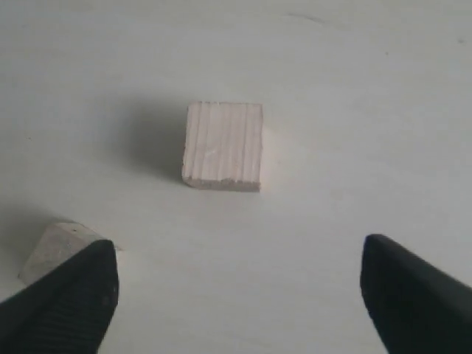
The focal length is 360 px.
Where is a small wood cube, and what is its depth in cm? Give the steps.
Pixel: (223, 143)
Opposite edges: (185, 144), (262, 148)
Size in the image = √((262 − 185)² + (148 − 144)²) = 77 px
True size ≈ 4.9 cm
Distance from the camera = focal length × true size / size in the image = 360 × 4.9 / 77 = 22.9 cm
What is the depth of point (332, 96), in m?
0.281
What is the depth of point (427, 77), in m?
0.278
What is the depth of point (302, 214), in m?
0.264
